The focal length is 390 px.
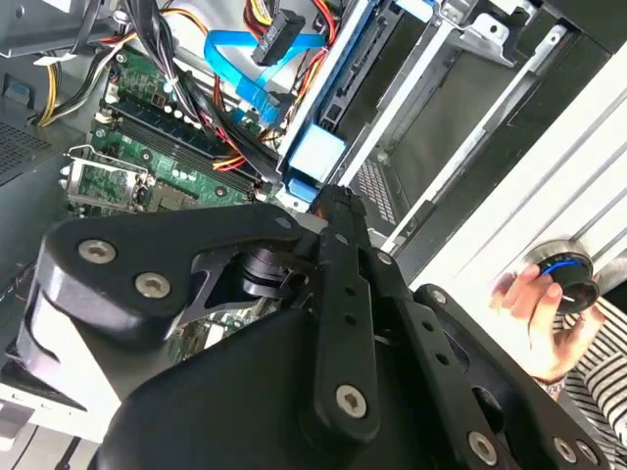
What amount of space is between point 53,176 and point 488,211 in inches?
16.44

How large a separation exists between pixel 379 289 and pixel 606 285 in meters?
0.76

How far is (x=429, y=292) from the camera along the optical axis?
11.8 cm

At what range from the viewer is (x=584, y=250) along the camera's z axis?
42.3 cm

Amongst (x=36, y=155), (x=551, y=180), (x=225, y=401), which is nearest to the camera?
(x=225, y=401)

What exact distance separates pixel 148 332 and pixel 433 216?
0.572 feet

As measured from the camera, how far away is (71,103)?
333mm

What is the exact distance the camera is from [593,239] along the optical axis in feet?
1.38

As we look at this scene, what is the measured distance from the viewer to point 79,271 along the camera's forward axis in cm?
6.5

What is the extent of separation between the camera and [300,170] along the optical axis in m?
0.22

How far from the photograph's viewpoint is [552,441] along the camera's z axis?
3.08 inches

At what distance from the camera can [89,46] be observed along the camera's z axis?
0.32m

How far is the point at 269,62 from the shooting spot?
17.1 cm

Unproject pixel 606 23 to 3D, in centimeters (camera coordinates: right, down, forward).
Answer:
(12.3, -8.7, 16.0)

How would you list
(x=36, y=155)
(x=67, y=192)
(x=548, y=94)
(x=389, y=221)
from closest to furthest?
1. (x=548, y=94)
2. (x=389, y=221)
3. (x=36, y=155)
4. (x=67, y=192)

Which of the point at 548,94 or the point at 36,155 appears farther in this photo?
the point at 36,155

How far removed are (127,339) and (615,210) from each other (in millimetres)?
487

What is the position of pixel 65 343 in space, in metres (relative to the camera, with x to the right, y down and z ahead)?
(-0.042, 0.019, 0.066)

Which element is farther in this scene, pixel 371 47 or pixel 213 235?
pixel 371 47

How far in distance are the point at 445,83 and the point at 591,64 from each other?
15.7 cm

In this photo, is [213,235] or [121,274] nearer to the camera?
[121,274]

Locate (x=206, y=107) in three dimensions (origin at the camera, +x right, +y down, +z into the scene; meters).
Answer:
(-0.077, -0.092, 0.283)

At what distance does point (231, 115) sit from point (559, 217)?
351mm
